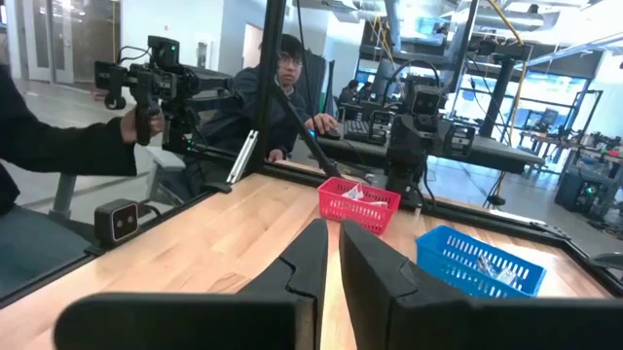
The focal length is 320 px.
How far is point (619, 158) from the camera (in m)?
3.674
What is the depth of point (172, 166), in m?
1.452
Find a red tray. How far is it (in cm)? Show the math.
Location: (359, 206)
Edges: (319, 194), (392, 215)
Span in pixels = √((392 − 319)² + (215 − 194)²) = 76 px
Real span ≈ 13.9 cm
Depth = focal length × real span ÷ span in pixels = 320 × 13.9 ÷ 76 = 58.5 cm
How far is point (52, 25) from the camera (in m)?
3.369
